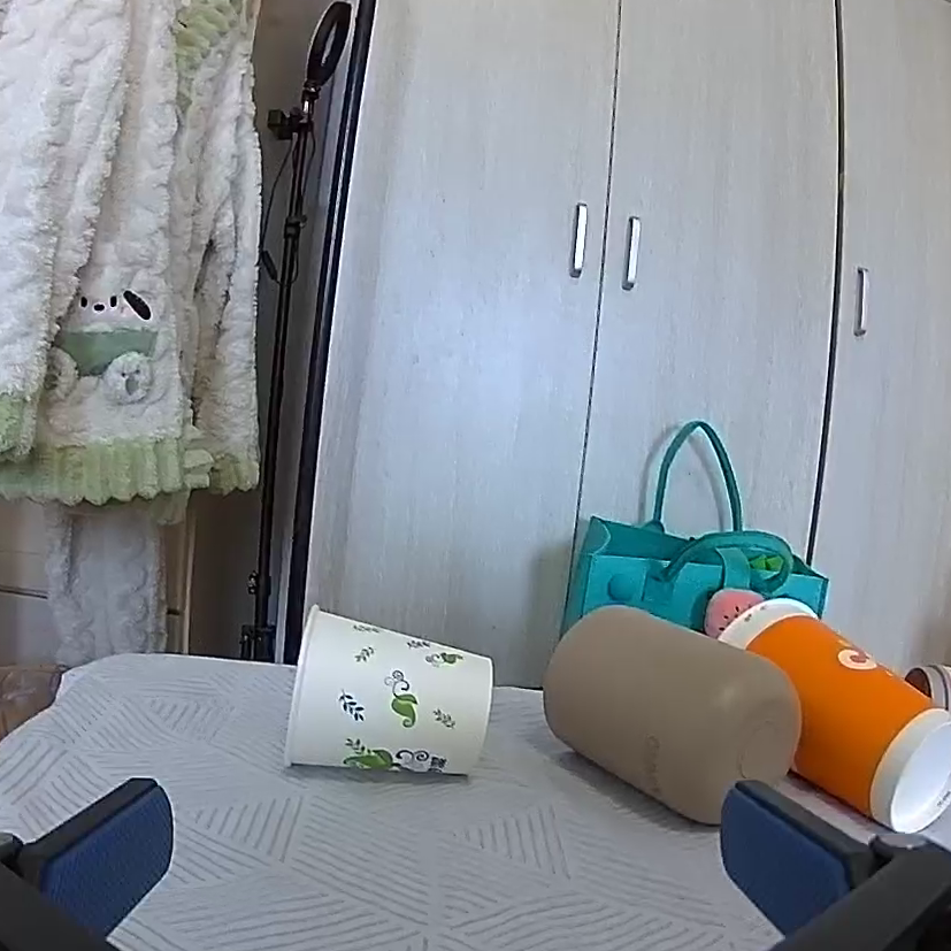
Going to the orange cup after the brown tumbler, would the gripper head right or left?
Right

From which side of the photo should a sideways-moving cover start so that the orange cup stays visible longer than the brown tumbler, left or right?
Left

